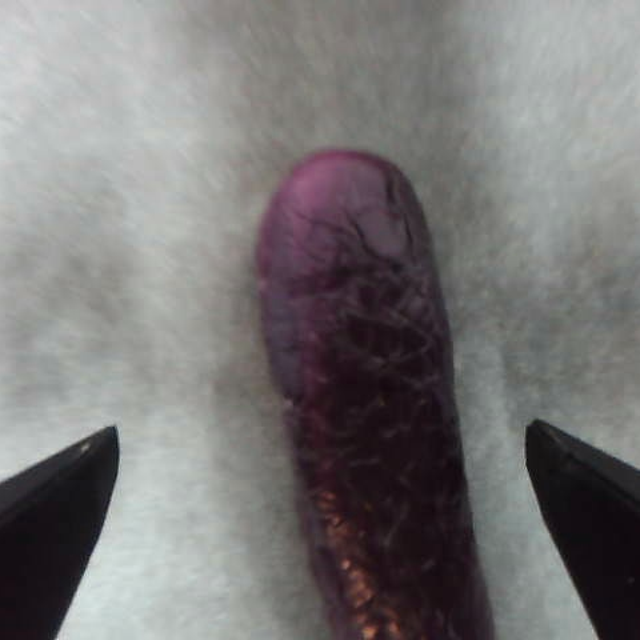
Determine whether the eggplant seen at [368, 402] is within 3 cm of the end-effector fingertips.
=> yes
